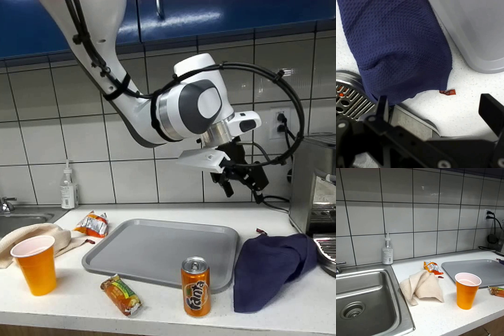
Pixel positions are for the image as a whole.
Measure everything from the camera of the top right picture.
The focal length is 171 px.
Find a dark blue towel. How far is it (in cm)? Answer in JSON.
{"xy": [397, 51], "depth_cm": 25.5}
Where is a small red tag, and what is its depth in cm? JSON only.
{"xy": [449, 92], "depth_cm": 37.5}
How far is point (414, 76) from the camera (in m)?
0.291
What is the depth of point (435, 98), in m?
0.396
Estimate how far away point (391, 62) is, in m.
0.268
